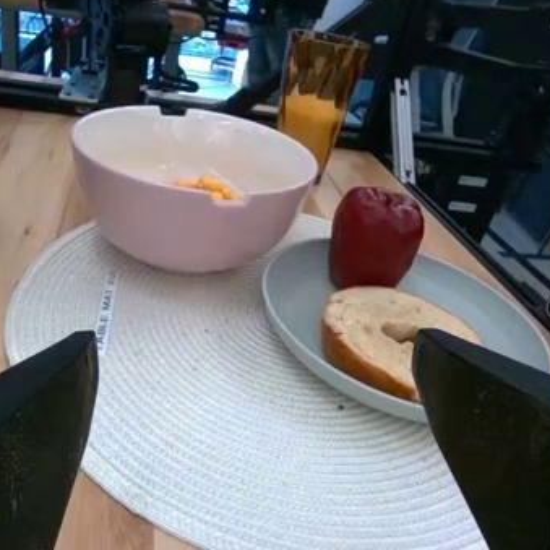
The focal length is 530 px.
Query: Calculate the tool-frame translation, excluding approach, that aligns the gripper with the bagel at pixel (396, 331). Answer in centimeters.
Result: right: 11.3 / down: 10.6
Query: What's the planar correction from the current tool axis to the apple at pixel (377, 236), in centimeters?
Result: right: 10.7 / down: 5.3
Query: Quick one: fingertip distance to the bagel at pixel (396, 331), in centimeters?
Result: 26.6
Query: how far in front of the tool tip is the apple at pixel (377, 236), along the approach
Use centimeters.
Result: 25.9
